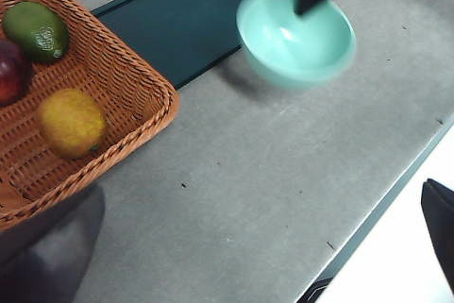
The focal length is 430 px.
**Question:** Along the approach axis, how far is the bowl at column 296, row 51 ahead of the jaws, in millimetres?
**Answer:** 380 millimetres

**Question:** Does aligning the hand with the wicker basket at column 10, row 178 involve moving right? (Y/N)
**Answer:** N

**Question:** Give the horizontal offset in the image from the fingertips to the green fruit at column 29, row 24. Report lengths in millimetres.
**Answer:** 248 millimetres to the left

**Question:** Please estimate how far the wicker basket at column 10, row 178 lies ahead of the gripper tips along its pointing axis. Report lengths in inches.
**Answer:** 9.8 inches

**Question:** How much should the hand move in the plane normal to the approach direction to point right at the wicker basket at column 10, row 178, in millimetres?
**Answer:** 241 millimetres to the left, then 151 millimetres down

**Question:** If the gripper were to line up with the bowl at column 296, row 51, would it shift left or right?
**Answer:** Right

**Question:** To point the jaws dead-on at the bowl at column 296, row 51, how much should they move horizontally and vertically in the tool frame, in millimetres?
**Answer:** 36 millimetres to the right, then 62 millimetres down

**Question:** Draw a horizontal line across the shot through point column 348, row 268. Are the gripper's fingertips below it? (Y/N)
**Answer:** N

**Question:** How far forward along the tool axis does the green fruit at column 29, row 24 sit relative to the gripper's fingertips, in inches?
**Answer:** 13.5 inches

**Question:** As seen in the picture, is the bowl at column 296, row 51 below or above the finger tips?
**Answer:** Above

